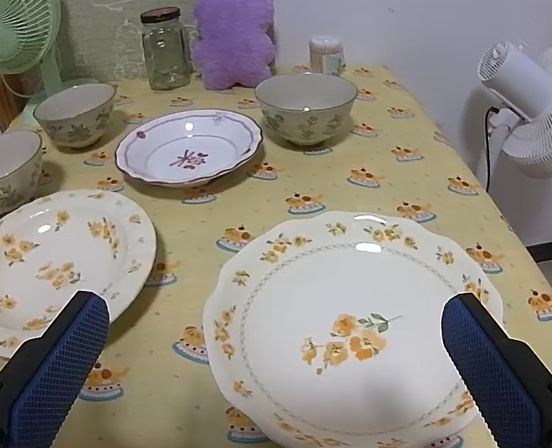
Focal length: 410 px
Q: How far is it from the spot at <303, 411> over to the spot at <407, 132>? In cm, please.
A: approximately 41.1 cm
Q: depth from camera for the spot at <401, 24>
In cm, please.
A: approximately 71.0 cm
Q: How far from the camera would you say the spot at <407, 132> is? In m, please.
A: approximately 0.530 m
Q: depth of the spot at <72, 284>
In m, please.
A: approximately 0.333 m
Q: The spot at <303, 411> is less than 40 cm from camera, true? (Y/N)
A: Y
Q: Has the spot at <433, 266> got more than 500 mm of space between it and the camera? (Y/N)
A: N
